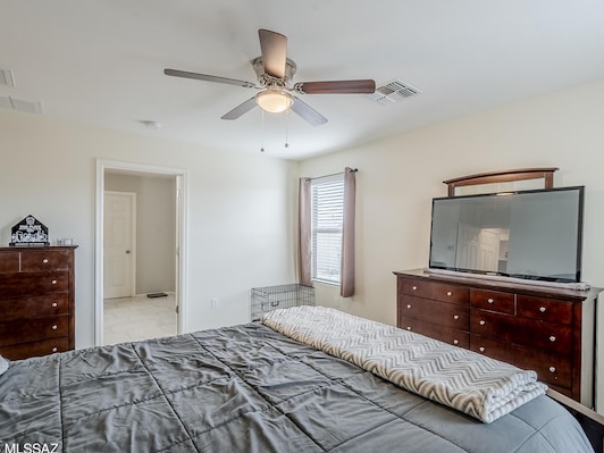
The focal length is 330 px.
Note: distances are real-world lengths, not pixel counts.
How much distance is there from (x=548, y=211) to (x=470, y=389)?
179 cm

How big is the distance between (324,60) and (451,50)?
0.78m

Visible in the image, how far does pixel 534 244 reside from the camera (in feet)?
7.72

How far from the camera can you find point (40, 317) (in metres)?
3.07

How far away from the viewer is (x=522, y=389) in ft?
4.03

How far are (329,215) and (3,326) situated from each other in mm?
3519

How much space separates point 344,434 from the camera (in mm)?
1035

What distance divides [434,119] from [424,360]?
98.6 inches

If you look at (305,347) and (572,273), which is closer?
(305,347)

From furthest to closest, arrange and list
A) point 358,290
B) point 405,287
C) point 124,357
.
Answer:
point 358,290, point 405,287, point 124,357

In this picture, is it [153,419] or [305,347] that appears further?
[305,347]

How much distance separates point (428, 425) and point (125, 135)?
4.01 meters

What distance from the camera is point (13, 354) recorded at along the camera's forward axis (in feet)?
9.72

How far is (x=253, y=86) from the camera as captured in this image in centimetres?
204

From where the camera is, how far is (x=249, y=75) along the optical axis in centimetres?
238

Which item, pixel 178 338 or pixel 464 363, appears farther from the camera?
pixel 178 338

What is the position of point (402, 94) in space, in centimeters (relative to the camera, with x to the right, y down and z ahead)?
(80, -104, 259)

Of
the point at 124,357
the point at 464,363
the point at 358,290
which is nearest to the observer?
the point at 464,363

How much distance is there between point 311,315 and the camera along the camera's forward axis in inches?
89.4

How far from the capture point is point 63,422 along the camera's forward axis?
3.70ft

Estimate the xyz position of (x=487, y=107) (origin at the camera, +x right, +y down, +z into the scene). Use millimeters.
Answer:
(1630, -1044, 2827)

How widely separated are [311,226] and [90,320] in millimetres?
2852

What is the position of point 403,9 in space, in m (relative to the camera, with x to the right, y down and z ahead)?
(0.52, -1.09, 1.66)
